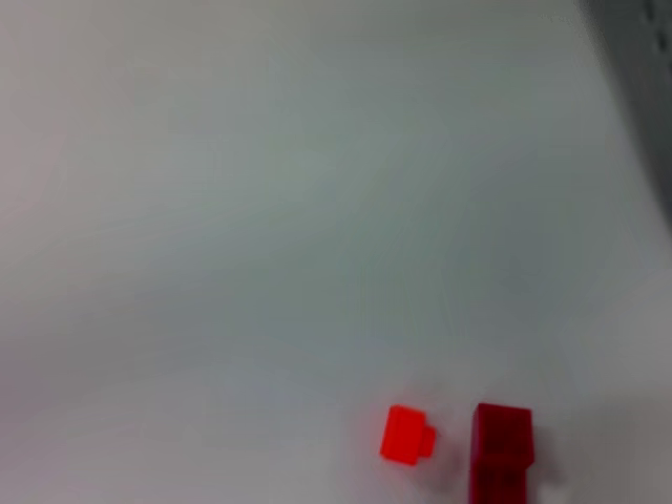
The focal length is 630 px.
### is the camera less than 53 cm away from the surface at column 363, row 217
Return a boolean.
true

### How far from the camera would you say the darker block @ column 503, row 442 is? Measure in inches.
7.4

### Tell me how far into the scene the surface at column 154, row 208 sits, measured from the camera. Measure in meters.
0.221

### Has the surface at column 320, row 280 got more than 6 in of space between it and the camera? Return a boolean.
true

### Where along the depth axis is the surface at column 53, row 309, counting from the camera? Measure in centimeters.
21.2

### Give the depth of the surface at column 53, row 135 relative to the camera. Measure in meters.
0.229

